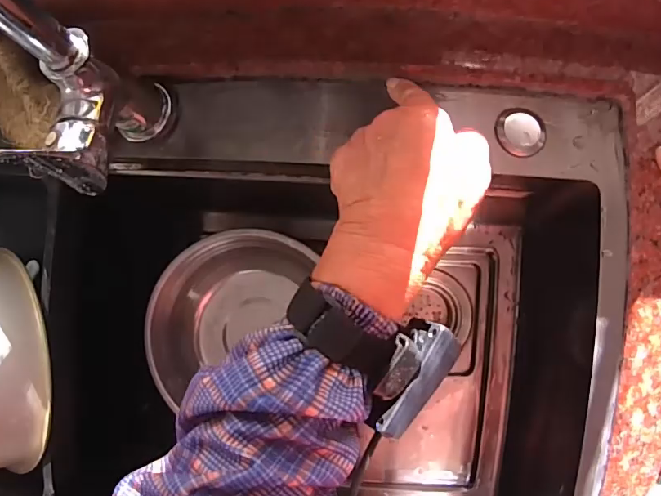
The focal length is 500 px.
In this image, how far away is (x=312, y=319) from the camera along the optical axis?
25.5 cm

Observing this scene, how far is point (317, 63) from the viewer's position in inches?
14.02

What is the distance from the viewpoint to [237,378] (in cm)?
23.8

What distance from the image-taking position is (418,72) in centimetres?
34.9

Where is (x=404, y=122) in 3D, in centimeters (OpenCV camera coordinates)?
(4.2, -7.1, 27.6)

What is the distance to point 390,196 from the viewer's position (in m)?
0.265

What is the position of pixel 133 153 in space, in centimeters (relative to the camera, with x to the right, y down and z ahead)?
(-16.2, -7.5, 38.6)

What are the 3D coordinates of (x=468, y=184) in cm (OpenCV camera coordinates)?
(7.8, -3.5, 27.5)

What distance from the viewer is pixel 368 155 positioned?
0.926 ft

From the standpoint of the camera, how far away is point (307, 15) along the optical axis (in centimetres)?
35.7

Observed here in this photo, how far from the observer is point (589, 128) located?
1.113 ft

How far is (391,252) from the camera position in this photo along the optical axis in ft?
0.854

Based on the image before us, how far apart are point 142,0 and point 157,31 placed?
0.035m
